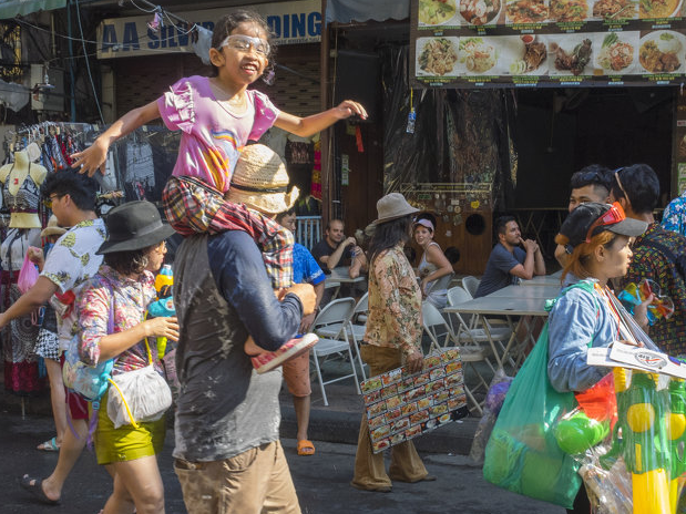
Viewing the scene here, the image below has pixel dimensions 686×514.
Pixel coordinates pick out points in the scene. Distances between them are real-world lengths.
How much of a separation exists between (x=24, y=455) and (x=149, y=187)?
15.5 feet

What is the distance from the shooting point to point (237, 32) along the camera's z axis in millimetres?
3260

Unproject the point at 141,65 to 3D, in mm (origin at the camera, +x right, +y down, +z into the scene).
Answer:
(-2909, -2761, 14192)

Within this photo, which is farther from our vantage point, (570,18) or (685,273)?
(570,18)

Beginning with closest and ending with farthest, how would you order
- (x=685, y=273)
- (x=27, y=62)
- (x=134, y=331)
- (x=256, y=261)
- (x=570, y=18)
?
(x=256, y=261) → (x=134, y=331) → (x=685, y=273) → (x=570, y=18) → (x=27, y=62)

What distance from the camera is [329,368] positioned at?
925 centimetres

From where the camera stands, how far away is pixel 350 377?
8.69 meters

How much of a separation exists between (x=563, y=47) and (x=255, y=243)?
691cm

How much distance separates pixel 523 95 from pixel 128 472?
438 inches

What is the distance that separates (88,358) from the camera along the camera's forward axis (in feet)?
12.1

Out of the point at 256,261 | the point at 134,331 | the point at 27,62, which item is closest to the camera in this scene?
the point at 256,261

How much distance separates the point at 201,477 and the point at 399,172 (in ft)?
31.0

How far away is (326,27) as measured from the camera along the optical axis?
10.2 meters

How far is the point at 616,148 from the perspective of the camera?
1553 centimetres

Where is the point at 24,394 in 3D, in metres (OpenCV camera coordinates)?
(-2.71, 1.19, 8.26)

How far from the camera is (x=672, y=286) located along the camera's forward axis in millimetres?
4538

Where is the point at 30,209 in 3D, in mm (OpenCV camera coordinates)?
(-2855, -421, 8962)

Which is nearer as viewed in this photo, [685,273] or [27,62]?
[685,273]

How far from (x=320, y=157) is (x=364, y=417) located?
19.7ft

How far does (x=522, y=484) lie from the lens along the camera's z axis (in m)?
3.35

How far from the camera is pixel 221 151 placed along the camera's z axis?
10.1 ft

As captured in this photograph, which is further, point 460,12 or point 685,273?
point 460,12

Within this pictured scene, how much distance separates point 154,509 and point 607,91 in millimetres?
12649
